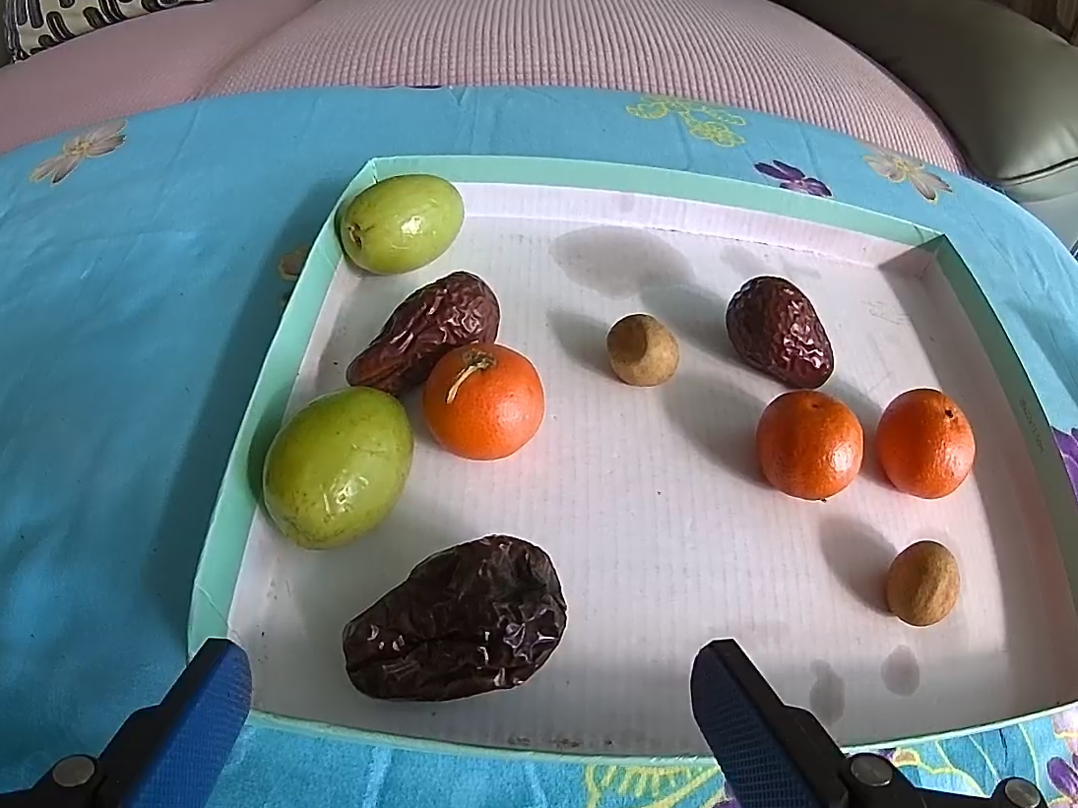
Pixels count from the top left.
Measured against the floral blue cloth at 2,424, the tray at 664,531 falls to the right in the image.
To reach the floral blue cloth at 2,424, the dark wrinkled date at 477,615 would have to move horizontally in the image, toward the left.
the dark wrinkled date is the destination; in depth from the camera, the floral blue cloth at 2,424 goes closer
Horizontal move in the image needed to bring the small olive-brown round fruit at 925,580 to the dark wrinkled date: left.
